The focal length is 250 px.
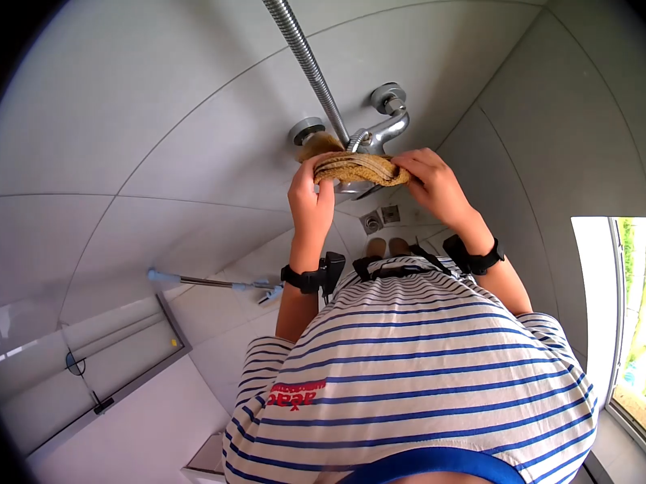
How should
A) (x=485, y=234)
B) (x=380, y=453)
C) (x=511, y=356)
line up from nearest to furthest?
(x=380, y=453)
(x=511, y=356)
(x=485, y=234)

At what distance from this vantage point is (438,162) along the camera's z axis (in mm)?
308

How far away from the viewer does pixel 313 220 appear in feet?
1.13

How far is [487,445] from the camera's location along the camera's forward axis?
0.10m

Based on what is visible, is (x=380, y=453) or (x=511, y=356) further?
(x=511, y=356)

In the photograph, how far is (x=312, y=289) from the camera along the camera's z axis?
1.260 feet

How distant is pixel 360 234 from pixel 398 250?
0.750 feet

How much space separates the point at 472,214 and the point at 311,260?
246mm

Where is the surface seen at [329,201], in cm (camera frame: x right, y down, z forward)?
(0.8, -5.6, 34.0)

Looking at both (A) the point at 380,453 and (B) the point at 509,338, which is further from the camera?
(B) the point at 509,338

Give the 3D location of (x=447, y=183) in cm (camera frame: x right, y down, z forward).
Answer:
(16.4, -8.1, 29.5)

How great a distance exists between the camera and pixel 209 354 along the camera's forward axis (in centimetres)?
161.5

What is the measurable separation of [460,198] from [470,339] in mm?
200

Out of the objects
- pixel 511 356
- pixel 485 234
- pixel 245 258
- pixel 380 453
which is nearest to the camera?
pixel 380 453

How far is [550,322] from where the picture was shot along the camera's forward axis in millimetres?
230

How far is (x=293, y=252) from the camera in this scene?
0.38m

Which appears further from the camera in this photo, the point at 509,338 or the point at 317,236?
the point at 317,236

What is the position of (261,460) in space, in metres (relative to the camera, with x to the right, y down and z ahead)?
(-0.056, 0.174, 0.138)

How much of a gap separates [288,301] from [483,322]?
0.924ft

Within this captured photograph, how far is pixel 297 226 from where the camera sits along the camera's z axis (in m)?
0.37

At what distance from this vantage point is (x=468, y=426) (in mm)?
116

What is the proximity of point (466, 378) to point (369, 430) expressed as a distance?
8.7 centimetres

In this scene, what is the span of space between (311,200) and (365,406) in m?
0.26
